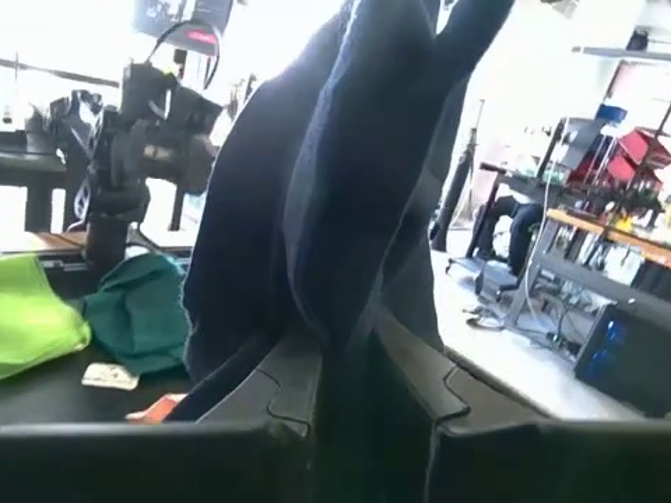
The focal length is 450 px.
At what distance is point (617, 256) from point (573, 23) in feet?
6.805

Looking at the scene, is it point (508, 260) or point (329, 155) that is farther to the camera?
point (508, 260)

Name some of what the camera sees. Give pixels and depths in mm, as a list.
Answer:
- navy towel (329, 315): 86 mm

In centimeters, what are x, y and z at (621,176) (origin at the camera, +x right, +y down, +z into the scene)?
(215.0, -56.5, 358.5)

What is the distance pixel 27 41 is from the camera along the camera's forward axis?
7.245ft

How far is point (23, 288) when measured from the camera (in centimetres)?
49.0

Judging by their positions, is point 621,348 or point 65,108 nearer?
point 65,108

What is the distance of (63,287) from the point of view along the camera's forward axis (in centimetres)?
56.6

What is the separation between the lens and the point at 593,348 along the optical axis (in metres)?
2.788

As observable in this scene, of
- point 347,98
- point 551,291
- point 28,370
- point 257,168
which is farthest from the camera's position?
point 551,291

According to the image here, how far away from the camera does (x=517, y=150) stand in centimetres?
396.9

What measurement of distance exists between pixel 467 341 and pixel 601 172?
179.7 cm

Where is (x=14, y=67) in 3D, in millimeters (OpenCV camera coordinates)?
(-1657, -951, 2231)

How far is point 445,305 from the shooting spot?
10.715 ft

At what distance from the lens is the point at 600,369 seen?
2762 mm

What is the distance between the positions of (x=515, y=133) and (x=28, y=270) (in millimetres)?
4050

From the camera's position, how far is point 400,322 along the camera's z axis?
4.21 inches

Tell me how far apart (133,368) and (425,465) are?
45.5 cm
